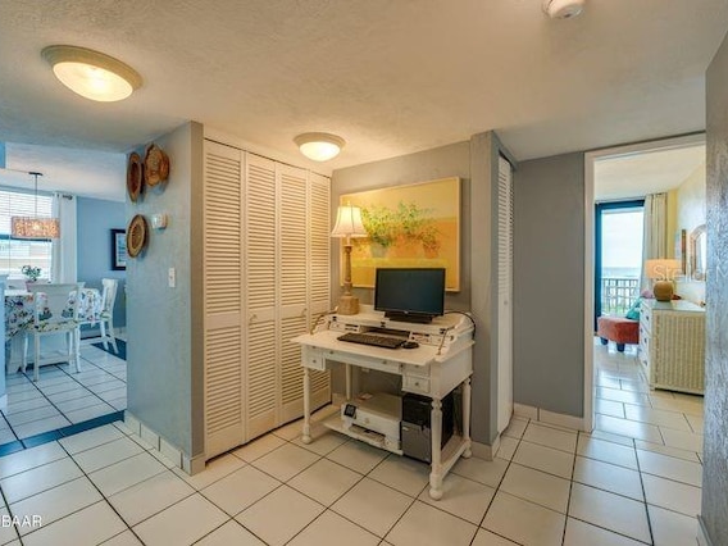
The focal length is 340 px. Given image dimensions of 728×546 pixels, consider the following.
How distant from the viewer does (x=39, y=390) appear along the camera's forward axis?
11.1 feet

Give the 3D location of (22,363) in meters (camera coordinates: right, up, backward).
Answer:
(-4.04, -1.06, -3.87)

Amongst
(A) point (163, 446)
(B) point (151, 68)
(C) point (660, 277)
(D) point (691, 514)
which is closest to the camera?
(B) point (151, 68)

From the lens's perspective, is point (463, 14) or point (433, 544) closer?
point (463, 14)

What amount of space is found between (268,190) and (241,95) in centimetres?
90

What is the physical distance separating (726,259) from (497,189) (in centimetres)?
126

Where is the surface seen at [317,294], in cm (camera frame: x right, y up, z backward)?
(-44, -19, -311)

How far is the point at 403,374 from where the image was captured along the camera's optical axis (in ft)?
6.77

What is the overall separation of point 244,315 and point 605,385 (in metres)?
3.79

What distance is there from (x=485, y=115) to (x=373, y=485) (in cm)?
233

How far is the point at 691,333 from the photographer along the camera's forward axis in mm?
3482

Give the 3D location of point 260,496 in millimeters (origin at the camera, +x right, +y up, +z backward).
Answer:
(-596, -1280, -1939)

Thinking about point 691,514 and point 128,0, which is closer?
point 128,0

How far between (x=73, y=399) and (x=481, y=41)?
14.1 feet

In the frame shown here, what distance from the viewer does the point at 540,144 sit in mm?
2607

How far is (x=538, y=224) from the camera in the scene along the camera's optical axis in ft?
9.70

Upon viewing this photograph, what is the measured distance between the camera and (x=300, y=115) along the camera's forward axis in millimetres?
2059

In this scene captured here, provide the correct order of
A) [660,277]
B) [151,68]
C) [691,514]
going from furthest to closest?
[660,277] → [691,514] → [151,68]

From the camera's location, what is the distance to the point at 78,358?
4.06 meters

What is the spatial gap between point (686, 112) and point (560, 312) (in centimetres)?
152

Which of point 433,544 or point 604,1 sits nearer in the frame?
point 604,1

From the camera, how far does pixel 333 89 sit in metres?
1.75

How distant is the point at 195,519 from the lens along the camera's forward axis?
68.5 inches
